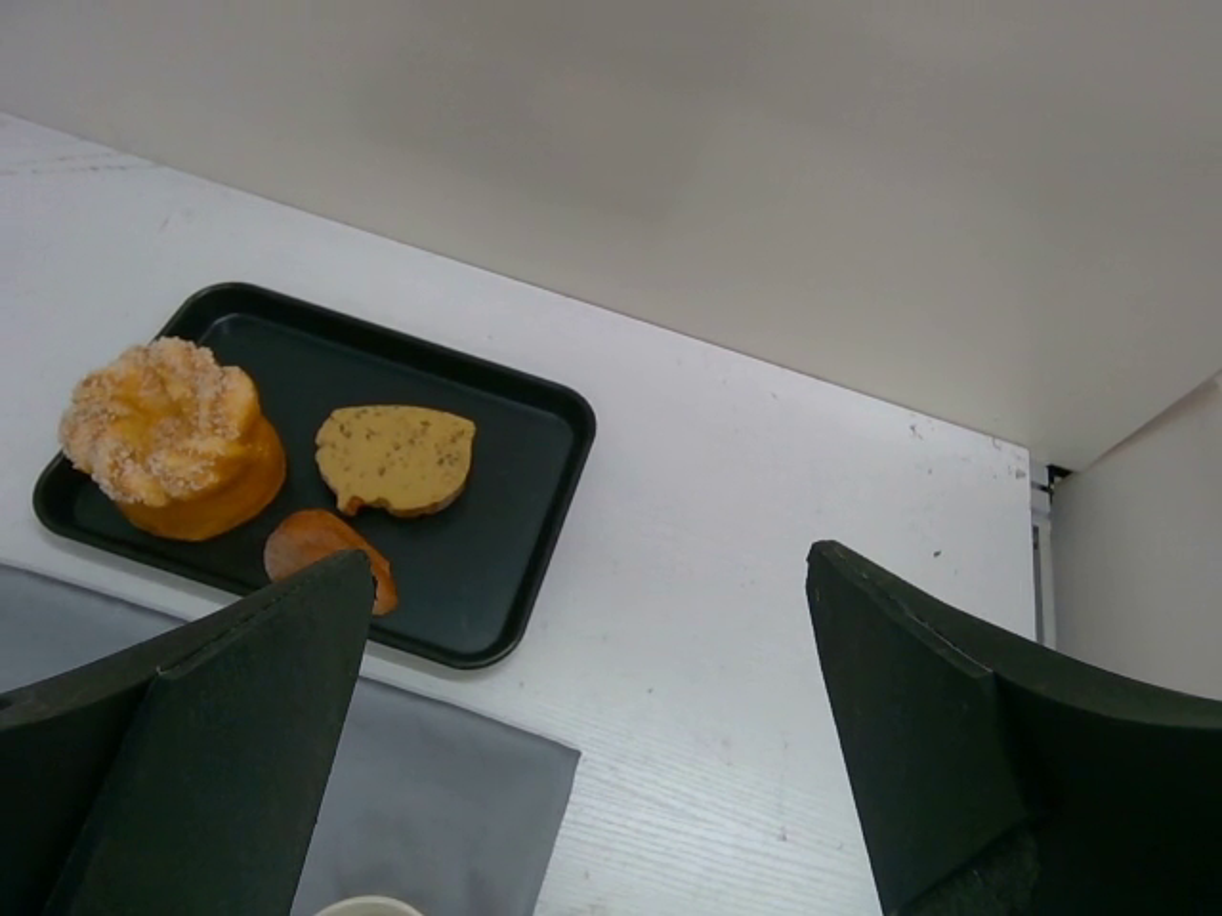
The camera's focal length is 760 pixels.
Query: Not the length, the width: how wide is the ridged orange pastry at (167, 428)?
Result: 13.1 centimetres, roughly.
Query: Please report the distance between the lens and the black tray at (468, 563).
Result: I'd estimate 53.8 centimetres.
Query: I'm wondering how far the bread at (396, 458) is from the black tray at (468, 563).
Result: Close to 9.3 centimetres.
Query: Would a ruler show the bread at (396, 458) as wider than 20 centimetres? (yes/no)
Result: no
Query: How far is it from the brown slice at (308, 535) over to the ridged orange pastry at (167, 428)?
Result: Best guess: 11.1 centimetres.
